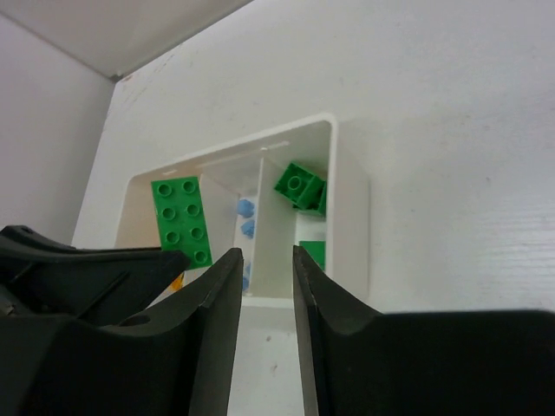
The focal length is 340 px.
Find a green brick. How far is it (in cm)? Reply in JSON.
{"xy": [178, 201], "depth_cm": 22.6}
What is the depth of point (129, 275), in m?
0.208
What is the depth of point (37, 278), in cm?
19.6
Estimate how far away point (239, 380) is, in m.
0.346
